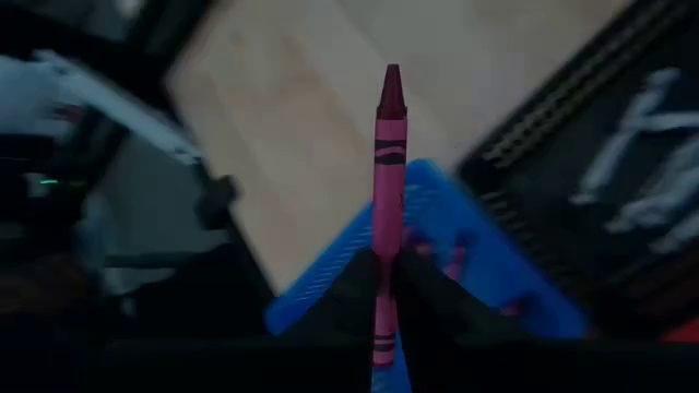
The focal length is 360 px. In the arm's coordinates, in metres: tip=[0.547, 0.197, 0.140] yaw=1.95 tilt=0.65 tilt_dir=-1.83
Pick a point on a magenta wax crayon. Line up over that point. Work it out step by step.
Magenta wax crayon: at (384, 187)
Going straight down, the gripper lands at: (483, 229)
Gap right in the picture ~ 0.009 m (measured parallel to the ground, though from here the point appears left of the landing spot)
Gap up in the picture ~ 0.021 m
Picture right, in the arm's axes = (cos(yaw), sin(yaw)) = (cos(1.95), sin(1.95)) = (-0.370, 0.929)
Picture up, in the arm's axes = (-sin(yaw), cos(yaw)) = (-0.929, -0.370)
Move = gap right * picture right + gap up * picture up = 0.009 * (-0.370, 0.929) + 0.021 * (-0.929, -0.370) = (-0.023, 0.001) m
Goal = tip + move = (0.547, 0.197) + (-0.023, 0.001) = (0.524, 0.198) m
Distance to move = sqrt((-0.023)**2 + 0.001**2) = 0.023 m
Lined up before moving (within 0.02 m)? 0.023 >= 0.02, so no
